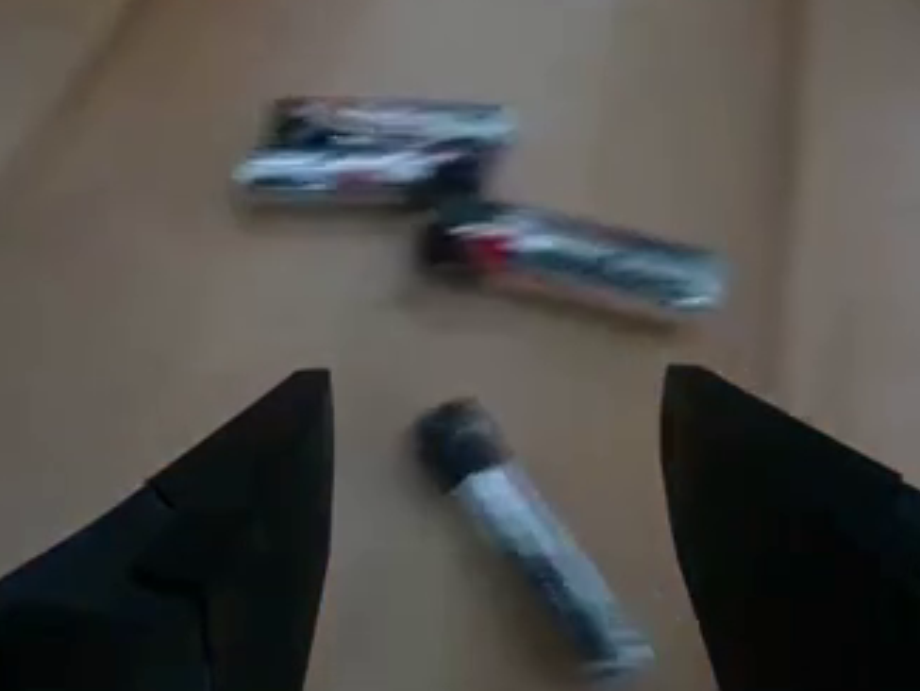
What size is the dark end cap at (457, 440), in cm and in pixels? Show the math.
Physical span ≈ 1.2 cm
Opposite edges: (424, 458), (494, 422)
Apparent span = √((494 - 424)² + (458 - 422)²) = 79 px
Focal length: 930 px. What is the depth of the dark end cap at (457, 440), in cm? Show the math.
Depth = focal length · physical span / apparent span = 930 · 1.2 / 79 = 14.1 cm
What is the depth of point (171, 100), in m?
0.173
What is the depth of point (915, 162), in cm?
19.8
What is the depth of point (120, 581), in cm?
6.1
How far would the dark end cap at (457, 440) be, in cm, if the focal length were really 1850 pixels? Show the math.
Depth = focal length · physical span / apparent span = 1850 · 1.2 / 79 = 28.1 cm
